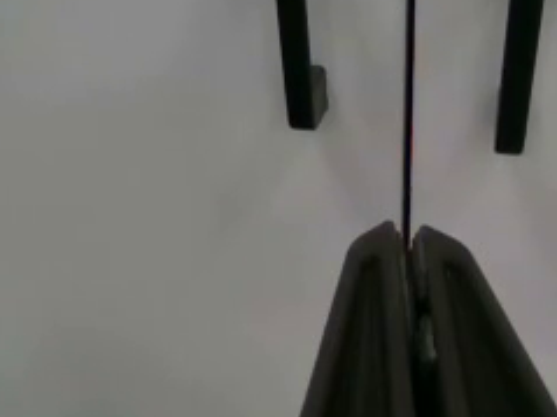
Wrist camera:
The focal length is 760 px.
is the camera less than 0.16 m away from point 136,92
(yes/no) No
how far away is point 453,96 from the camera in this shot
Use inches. 11.6 in
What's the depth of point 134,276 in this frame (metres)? 0.398 m
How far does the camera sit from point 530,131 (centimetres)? 29.5 cm
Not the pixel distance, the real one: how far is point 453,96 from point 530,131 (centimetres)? 3.4 cm
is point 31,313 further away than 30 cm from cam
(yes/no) Yes
